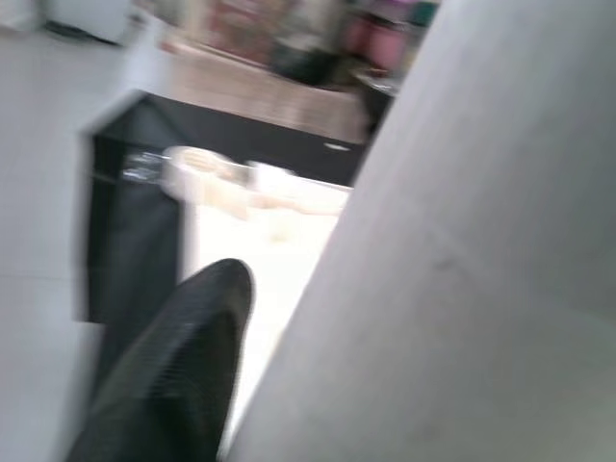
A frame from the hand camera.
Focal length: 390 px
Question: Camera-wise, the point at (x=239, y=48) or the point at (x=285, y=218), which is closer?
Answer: the point at (x=285, y=218)

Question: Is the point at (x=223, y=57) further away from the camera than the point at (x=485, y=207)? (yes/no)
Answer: yes

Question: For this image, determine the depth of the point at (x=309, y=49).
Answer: 952 mm

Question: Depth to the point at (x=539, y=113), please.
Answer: 45 mm

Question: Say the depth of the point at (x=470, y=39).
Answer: 60 mm

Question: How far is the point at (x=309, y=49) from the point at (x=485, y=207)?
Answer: 999 mm

